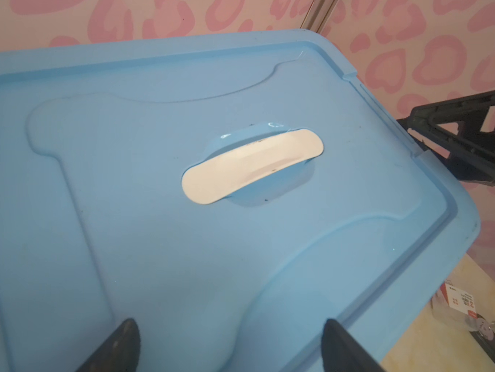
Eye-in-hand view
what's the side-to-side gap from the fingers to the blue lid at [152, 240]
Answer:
left 3.5 centimetres
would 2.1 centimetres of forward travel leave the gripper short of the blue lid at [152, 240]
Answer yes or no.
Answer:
yes
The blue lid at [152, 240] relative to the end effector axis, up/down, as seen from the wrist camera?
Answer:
up 1.5 centimetres
